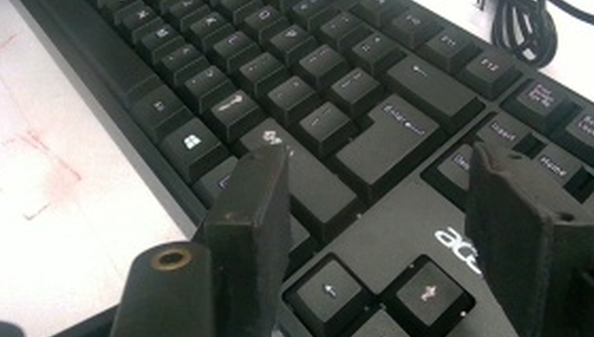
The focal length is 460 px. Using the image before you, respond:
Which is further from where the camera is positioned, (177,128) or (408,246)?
(177,128)

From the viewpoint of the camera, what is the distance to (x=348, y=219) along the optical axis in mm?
141

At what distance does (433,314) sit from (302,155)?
0.064 m

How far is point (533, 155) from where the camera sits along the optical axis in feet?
0.470

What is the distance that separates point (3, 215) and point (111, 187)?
0.040 m

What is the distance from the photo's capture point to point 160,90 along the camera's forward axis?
0.596 ft

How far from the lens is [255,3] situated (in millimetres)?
203

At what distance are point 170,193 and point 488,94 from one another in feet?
0.379

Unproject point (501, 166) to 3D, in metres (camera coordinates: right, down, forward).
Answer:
(0.039, 0.000, 0.084)

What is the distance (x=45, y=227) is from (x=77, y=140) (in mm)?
40

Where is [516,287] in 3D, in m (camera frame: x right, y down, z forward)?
(0.038, 0.020, 0.077)

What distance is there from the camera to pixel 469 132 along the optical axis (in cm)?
15.0

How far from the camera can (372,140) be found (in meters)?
0.151

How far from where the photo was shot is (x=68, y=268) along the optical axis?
0.164m

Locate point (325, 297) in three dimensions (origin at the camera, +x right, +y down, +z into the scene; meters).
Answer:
(0.008, 0.035, 0.125)

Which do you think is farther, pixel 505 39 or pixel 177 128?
pixel 505 39

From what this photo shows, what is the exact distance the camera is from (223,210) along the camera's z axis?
76mm

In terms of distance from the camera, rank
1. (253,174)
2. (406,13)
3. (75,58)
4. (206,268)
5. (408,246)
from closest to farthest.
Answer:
(206,268) < (253,174) < (408,246) < (406,13) < (75,58)

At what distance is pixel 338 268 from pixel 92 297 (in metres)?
0.083

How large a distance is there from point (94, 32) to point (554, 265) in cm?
20.7

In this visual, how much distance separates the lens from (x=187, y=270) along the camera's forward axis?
6.8cm

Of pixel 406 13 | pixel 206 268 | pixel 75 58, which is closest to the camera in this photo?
pixel 206 268
